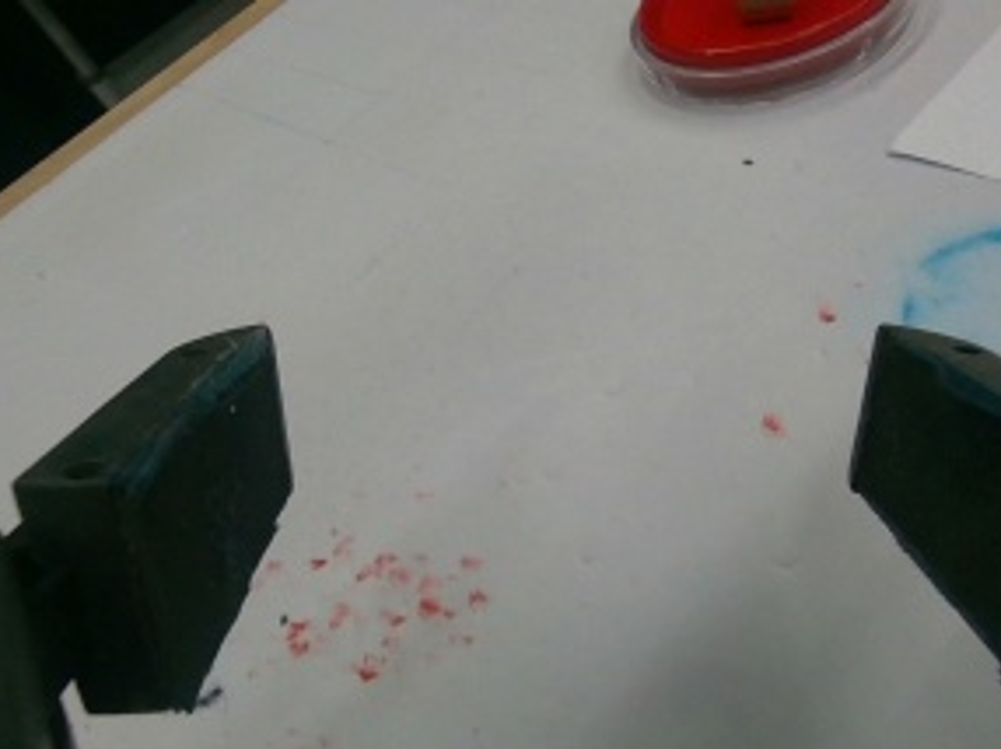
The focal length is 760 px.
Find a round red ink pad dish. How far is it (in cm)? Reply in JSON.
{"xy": [715, 57], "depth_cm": 20.6}
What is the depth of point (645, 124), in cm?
22.2
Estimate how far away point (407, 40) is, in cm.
31.4
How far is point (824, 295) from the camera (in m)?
0.164
